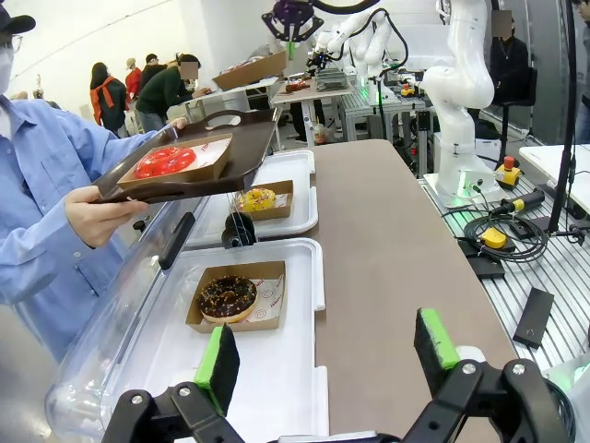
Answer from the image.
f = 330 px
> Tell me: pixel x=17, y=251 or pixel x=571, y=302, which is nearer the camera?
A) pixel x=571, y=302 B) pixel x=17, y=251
B) pixel x=17, y=251
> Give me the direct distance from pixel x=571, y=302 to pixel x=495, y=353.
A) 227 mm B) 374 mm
B) 374 mm
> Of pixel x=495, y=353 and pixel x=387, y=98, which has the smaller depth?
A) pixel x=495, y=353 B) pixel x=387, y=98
A) pixel x=495, y=353
